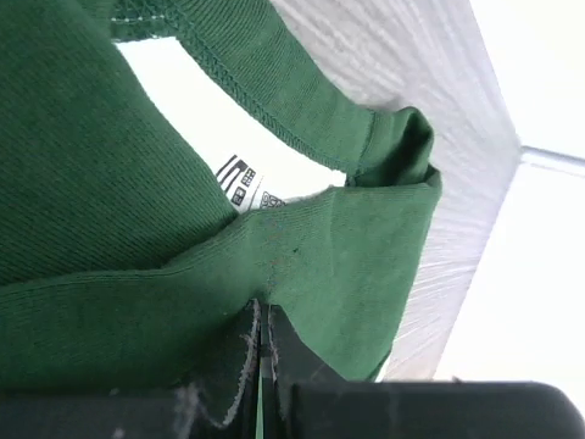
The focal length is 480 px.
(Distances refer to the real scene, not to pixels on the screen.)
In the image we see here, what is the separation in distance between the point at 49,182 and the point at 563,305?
64.6 centimetres

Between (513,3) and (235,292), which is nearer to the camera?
(235,292)

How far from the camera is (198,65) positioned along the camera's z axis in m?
0.102

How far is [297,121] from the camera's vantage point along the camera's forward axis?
0.137 metres

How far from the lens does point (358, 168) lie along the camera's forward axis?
0.178 m

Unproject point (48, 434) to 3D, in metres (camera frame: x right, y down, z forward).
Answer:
(-0.016, 0.014, 0.030)

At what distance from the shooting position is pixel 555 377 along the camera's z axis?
23.33 inches

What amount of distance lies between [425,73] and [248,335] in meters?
0.157

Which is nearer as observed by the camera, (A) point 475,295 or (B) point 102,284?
(B) point 102,284

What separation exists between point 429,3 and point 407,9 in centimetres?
2.0

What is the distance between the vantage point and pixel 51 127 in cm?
7.5

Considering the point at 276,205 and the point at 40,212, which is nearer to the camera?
the point at 40,212

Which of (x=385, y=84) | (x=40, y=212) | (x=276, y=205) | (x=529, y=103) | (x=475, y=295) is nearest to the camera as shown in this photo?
(x=40, y=212)

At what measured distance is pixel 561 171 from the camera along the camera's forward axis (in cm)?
59.9

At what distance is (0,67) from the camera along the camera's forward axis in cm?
6.6

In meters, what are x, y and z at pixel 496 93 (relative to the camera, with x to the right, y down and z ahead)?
(0.142, -0.088, 0.344)

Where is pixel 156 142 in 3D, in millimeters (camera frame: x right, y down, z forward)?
(-26, -15, 92)

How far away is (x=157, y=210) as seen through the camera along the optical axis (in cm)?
9.7

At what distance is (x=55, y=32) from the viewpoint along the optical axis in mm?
70

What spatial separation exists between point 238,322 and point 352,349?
0.098m

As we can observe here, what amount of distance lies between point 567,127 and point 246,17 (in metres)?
0.437

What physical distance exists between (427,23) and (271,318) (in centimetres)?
14.3

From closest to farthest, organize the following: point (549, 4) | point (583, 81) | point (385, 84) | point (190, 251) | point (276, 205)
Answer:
point (190, 251)
point (276, 205)
point (385, 84)
point (549, 4)
point (583, 81)
